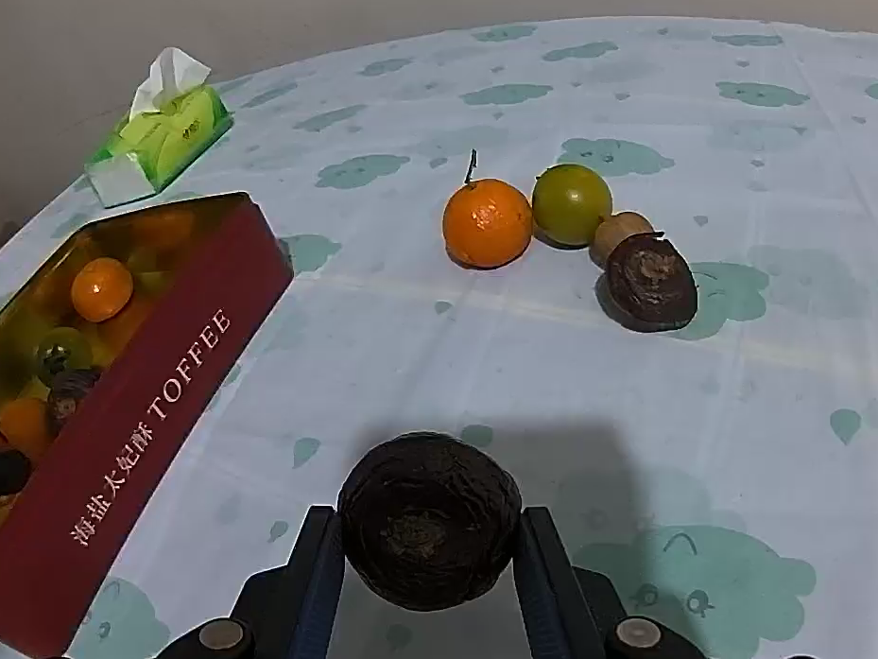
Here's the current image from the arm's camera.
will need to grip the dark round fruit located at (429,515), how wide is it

3.8 cm

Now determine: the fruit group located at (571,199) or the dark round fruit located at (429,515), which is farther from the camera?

The fruit group

